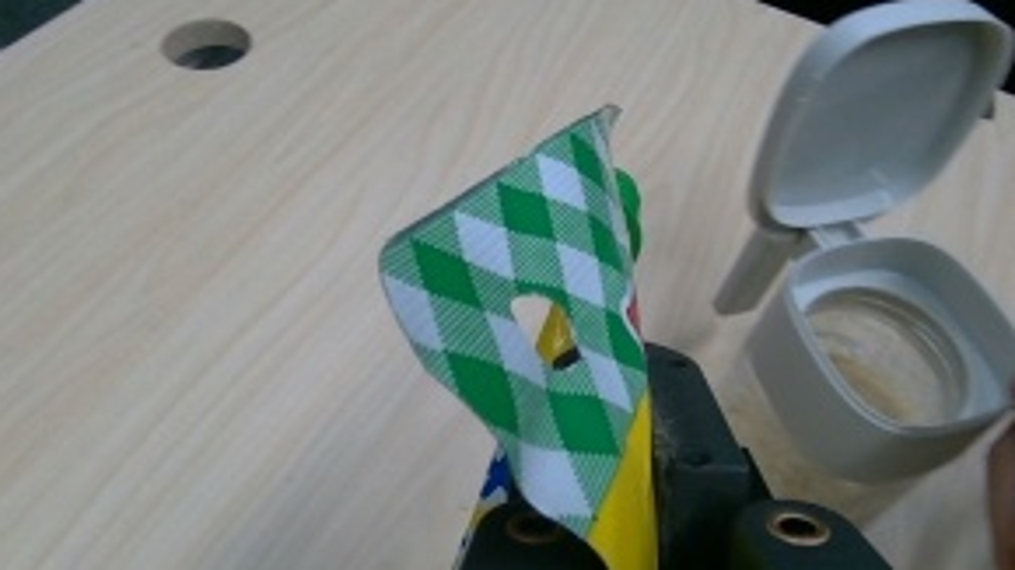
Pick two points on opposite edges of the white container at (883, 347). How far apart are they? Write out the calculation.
True size ≈ 14.1 cm
Edge pixels: (859, 11), (874, 479)
Size in pixels = √((874 - 859)² + (479 - 11)²) = 468 px
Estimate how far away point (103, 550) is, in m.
0.28
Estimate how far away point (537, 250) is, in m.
0.07
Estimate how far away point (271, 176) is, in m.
0.39
